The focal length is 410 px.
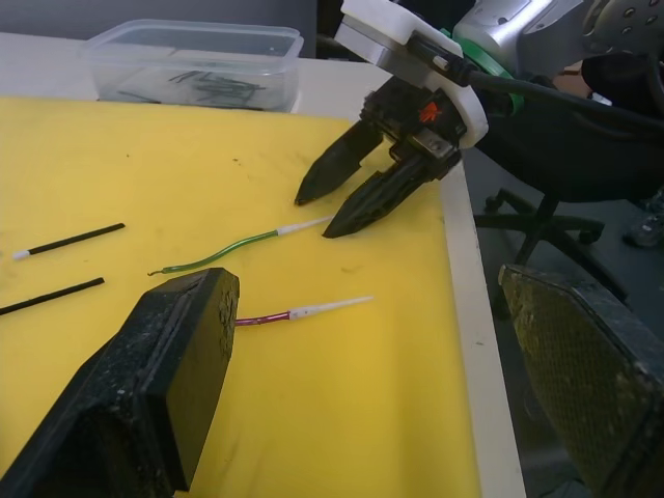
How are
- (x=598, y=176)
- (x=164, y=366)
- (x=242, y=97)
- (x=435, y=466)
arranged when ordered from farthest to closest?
(x=598, y=176) → (x=242, y=97) → (x=435, y=466) → (x=164, y=366)

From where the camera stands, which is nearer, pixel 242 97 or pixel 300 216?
pixel 300 216

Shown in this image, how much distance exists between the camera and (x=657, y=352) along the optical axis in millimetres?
61

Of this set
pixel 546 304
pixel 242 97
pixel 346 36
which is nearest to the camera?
pixel 546 304

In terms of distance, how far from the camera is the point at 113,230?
0.824ft

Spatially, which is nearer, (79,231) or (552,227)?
(79,231)

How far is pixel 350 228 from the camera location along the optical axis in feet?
0.832

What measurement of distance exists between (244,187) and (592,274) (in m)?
1.070

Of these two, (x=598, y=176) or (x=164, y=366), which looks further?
(x=598, y=176)

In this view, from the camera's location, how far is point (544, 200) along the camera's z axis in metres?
1.013

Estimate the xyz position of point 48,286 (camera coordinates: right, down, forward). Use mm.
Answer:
(-151, 20, 216)

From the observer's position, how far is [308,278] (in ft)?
0.746

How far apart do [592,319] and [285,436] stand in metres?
0.129

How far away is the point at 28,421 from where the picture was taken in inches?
6.38

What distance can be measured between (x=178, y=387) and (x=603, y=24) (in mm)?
308

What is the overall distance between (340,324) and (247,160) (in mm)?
173

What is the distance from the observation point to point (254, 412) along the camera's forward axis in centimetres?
16.9

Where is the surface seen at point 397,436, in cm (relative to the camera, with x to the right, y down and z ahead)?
(2.7, 7.6, 16.6)

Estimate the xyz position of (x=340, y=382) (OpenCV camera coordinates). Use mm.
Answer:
(4, 59, 182)

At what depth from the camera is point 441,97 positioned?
237 mm

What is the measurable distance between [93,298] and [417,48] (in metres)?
0.211

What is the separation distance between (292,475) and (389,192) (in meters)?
0.161

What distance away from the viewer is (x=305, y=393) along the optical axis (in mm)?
177
